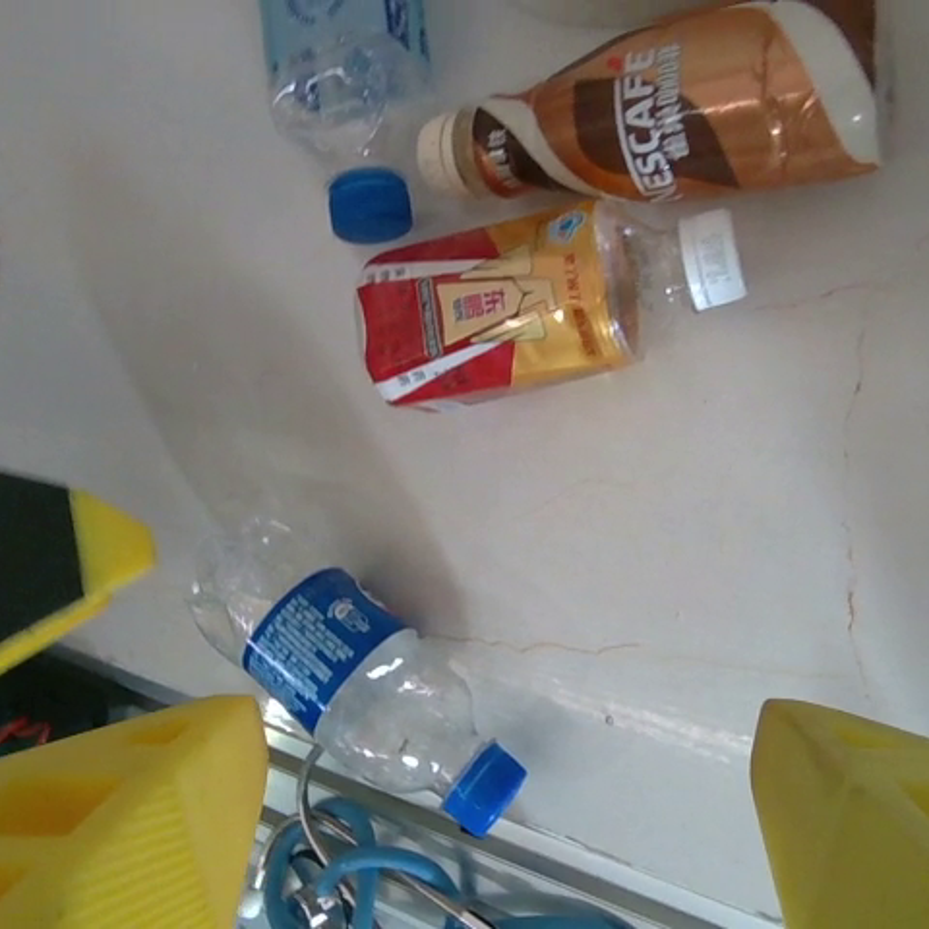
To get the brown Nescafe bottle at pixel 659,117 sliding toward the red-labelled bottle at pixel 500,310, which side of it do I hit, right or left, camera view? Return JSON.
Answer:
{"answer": "right"}
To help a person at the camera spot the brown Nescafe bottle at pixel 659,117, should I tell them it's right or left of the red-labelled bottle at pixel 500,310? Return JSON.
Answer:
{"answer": "right"}
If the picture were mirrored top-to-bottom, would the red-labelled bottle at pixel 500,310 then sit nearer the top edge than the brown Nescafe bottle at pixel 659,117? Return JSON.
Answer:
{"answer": "yes"}
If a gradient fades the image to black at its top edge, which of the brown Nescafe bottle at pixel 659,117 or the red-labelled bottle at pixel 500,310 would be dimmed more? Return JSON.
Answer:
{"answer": "the brown Nescafe bottle"}
